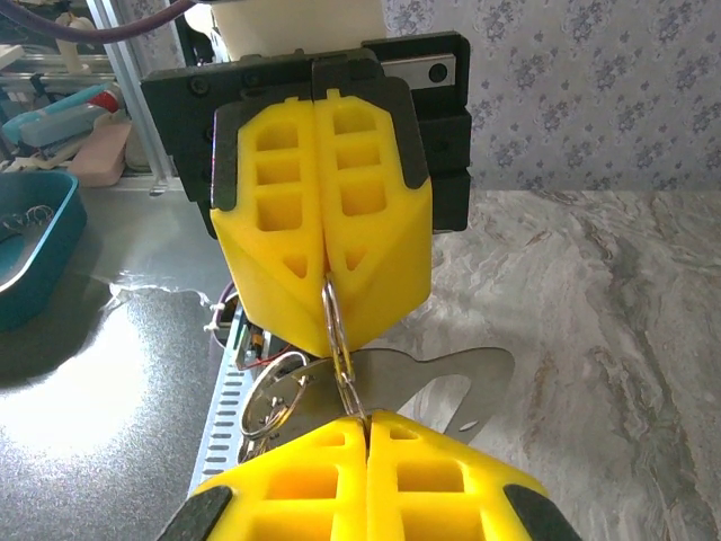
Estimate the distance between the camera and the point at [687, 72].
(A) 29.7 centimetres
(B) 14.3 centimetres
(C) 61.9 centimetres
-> C
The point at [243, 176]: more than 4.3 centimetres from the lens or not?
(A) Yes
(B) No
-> A
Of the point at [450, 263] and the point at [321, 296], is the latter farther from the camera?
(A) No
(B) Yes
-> A
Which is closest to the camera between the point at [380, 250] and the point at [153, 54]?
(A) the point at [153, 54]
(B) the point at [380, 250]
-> B
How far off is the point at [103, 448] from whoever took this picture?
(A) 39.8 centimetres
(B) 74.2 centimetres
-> A
